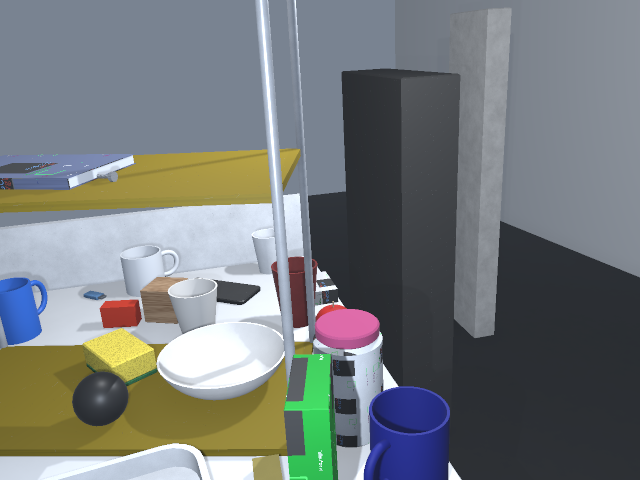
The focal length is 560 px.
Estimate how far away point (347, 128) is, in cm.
224.1
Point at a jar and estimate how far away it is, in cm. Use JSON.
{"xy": [352, 369], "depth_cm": 62.8}
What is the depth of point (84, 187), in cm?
62.8
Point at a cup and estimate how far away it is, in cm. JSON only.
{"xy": [194, 307], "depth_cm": 92.4}
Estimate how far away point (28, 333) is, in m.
0.966
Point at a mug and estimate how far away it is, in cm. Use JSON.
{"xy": [20, 309], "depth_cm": 94.8}
